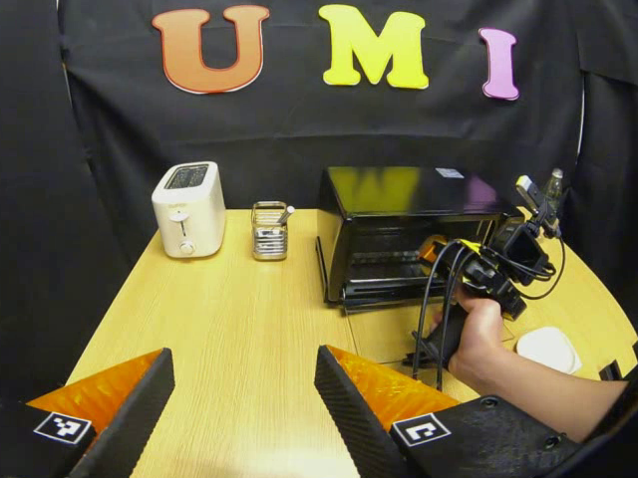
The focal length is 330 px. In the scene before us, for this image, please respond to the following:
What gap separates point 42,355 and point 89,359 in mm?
445

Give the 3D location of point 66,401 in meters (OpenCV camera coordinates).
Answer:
(-0.084, 0.069, 0.071)

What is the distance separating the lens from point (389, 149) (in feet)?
2.82

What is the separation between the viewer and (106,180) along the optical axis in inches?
28.19

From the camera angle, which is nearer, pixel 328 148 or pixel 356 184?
pixel 356 184

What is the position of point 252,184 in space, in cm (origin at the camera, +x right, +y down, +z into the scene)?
(-17.7, -16.8, 83.7)

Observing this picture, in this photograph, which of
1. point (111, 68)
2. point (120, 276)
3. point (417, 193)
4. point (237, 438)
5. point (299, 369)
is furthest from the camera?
point (120, 276)

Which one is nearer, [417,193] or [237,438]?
[237,438]

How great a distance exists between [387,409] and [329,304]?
0.41 metres

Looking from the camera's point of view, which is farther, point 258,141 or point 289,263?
point 258,141

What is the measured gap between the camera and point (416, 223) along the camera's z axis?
1.397 ft

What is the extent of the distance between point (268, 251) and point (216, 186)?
0.19 m

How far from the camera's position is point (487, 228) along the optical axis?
46.3 centimetres

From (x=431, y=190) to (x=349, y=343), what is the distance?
29.5 cm

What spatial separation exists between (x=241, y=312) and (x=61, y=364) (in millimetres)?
635

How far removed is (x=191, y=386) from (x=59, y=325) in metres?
0.57

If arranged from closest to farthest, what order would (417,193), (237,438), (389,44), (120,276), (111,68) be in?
1. (237,438)
2. (417,193)
3. (111,68)
4. (389,44)
5. (120,276)

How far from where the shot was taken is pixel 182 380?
34.6cm

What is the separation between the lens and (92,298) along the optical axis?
28.42 inches

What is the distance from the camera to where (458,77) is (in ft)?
2.56

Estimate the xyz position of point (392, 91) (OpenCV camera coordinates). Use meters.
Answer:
(0.223, -0.453, 0.780)

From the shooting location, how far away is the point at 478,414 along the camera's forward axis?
0.08 metres

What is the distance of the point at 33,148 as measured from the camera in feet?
1.53
